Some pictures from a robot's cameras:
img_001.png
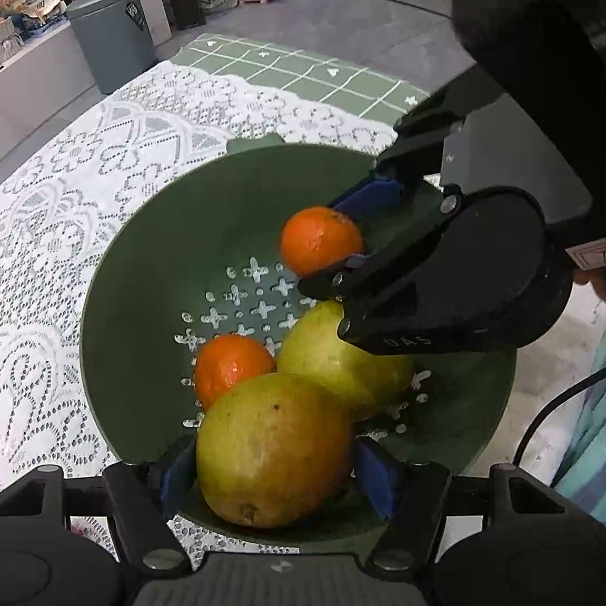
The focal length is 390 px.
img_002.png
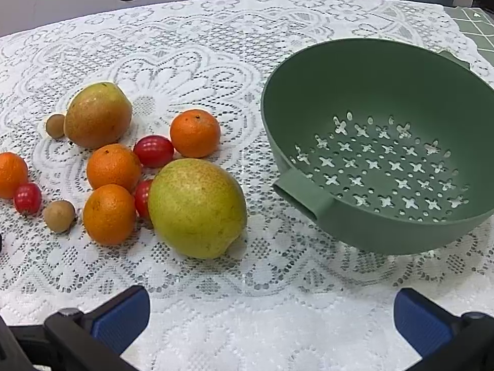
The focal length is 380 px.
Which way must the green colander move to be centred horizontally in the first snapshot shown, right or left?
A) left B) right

B

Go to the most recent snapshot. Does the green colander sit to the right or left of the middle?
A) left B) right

B

